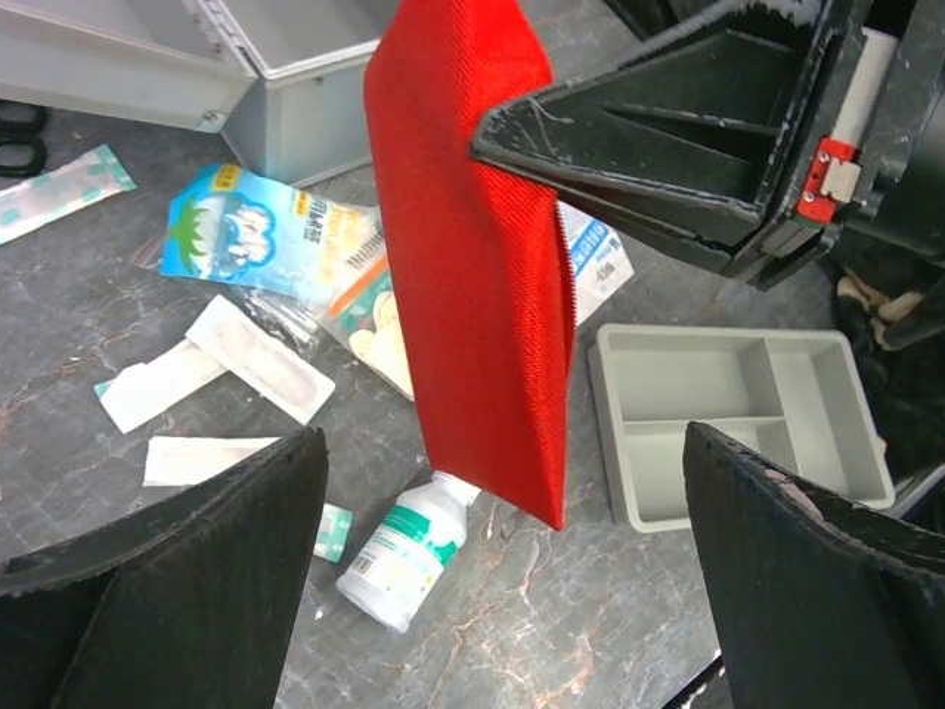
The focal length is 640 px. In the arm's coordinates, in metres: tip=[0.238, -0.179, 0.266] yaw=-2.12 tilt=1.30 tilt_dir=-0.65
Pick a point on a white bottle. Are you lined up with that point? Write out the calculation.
White bottle: pixel (397, 564)
Where the gripper would land if lowered vertically: (376, 544)
Error right in the picture ≈ 0.012 m
Error up in the picture ≈ -0.012 m
Picture right, in the arm's axes = (cos(yaw), sin(yaw)) = (cos(-2.12), sin(-2.12)) = (-0.522, -0.853)
Picture up, in the arm's axes = (-sin(yaw), cos(yaw)) = (0.853, -0.522)
Move = error right · picture right + error up · picture up = 0.012 · (-0.522, -0.853) + (-0.012) · (0.853, -0.522) = (-0.017, -0.004) m
Target = tip + move = (0.238, -0.179) + (-0.017, -0.004) = (0.221, -0.183) m
Distance to move = √((-0.017)² + (-0.004)²) = 0.017 m
Lined up (within 0.02 m)? 0.017 < 0.02, so yes
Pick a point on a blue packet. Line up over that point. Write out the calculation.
Blue packet: pixel (259, 235)
Where the gripper would land if lowered vertically: (376, 544)
Error right in the picture ≈ -0.084 m
Error up in the picture ≈ 0.180 m
Picture right, in the arm's axes = (cos(yaw), sin(yaw)) = (cos(-2.12), sin(-2.12)) = (-0.522, -0.853)
Picture up, in the arm's axes = (-sin(yaw), cos(yaw)) = (0.853, -0.522)
Move = error right · picture right + error up · picture up = -0.084 · (-0.522, -0.853) + 0.180 · (0.853, -0.522) = (0.197, -0.022) m
Target = tip + move = (0.238, -0.179) + (0.197, -0.022) = (0.435, -0.201) m
Distance to move = √(0.197² + (-0.022)²) = 0.198 m
Lined up before the move (within 0.02 m)? 0.198 ≥ 0.02, so no
